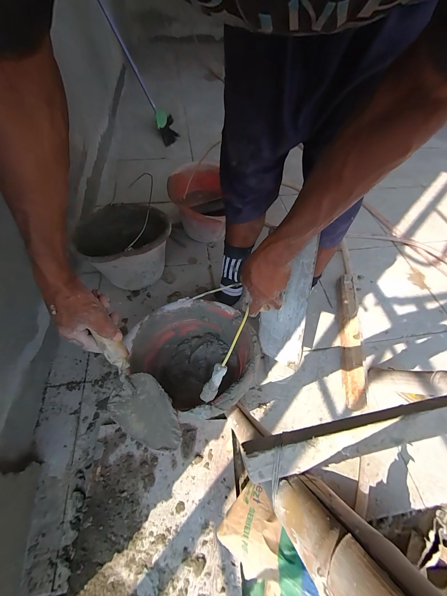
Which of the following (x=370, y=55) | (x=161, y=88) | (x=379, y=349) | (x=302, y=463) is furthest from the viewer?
(x=161, y=88)

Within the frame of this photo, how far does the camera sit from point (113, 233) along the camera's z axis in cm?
79.3

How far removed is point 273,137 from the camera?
1.447 feet

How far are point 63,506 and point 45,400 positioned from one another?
24.5 cm

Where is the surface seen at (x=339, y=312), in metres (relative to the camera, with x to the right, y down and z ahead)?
(0.373, 0.047, 0.772)

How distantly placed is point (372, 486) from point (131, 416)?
0.574m

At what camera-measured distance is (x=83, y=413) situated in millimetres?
625

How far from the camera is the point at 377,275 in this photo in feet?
3.012

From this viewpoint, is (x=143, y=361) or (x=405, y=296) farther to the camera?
(x=405, y=296)

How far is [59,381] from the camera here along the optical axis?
663mm

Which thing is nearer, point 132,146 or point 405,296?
point 405,296

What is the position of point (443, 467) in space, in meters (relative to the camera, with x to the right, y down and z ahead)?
(0.539, 0.415, 0.588)

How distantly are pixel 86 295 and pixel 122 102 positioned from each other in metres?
1.826

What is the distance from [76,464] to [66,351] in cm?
30.0

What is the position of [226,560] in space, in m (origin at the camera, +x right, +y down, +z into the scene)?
(0.007, 0.530, 0.484)

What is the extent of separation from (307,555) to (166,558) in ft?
1.661

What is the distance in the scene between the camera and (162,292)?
0.837 m

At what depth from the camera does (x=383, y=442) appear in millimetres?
227

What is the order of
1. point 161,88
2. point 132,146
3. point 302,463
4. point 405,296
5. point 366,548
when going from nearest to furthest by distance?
point 366,548
point 302,463
point 405,296
point 132,146
point 161,88

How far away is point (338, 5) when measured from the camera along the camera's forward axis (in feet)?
0.576

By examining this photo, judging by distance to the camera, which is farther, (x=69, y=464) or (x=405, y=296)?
(x=405, y=296)

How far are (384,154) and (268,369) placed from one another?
0.549 metres

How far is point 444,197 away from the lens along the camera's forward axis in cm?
118.8
